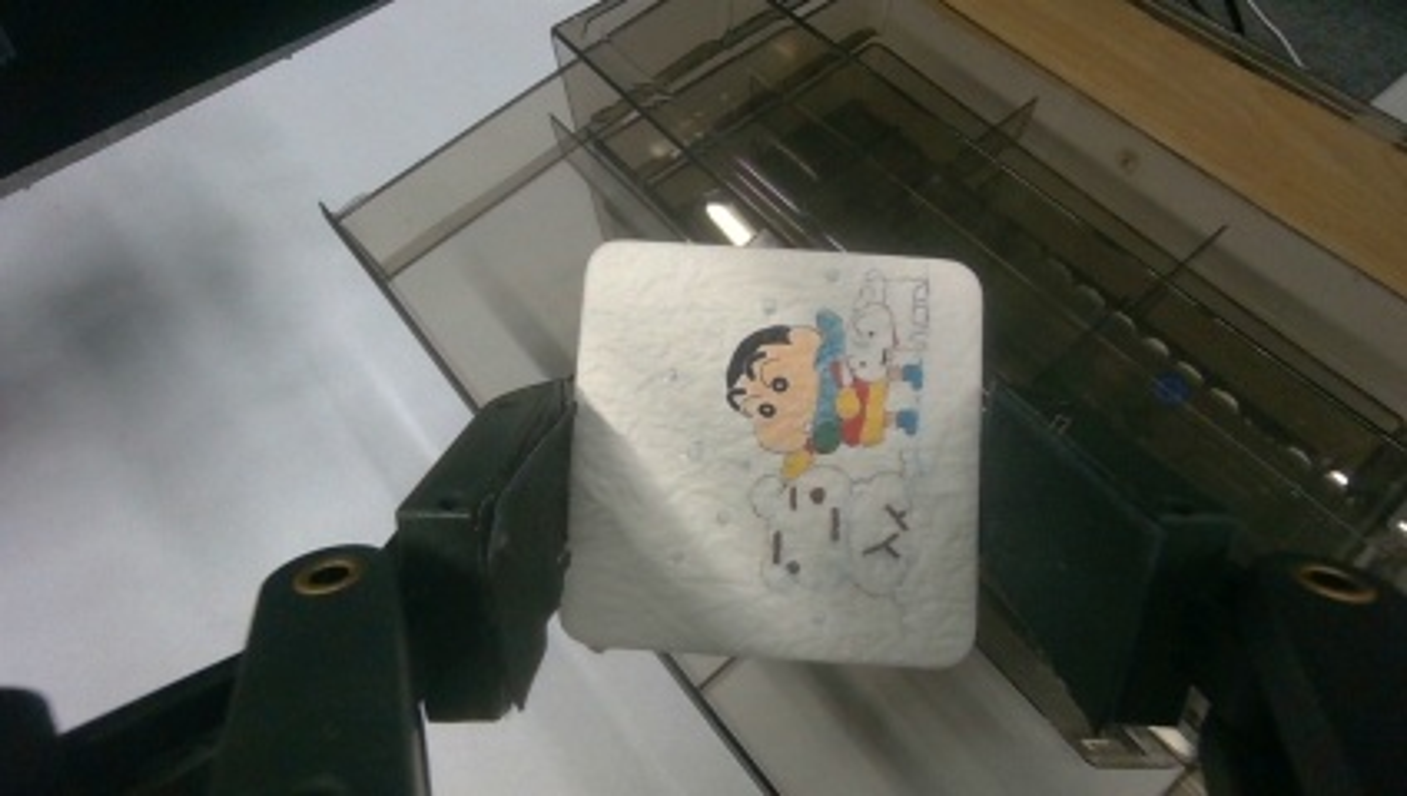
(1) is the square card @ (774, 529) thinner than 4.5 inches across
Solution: Yes
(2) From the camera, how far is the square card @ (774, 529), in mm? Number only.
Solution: 85
